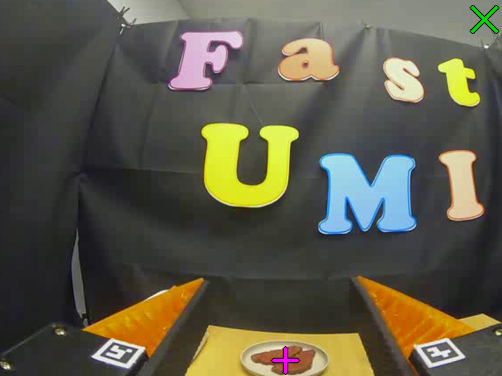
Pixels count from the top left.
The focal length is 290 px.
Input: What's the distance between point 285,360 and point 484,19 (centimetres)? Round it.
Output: around 297 centimetres
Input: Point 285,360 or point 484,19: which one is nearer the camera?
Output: point 285,360
